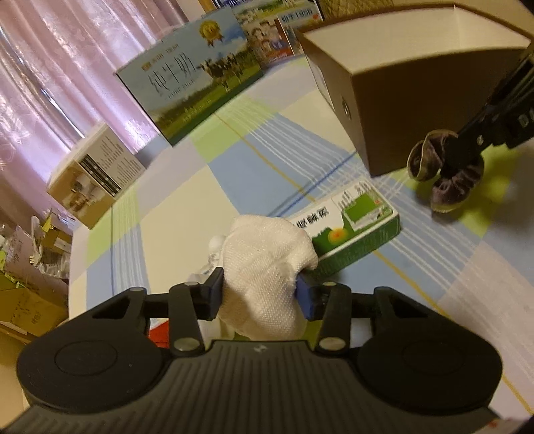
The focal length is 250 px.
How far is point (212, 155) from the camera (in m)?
0.399
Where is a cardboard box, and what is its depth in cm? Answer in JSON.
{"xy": [347, 225], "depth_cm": 19.1}
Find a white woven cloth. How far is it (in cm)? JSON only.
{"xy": [264, 252], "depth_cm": 14.6}
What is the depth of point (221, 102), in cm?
49.9
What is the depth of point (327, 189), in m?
0.260
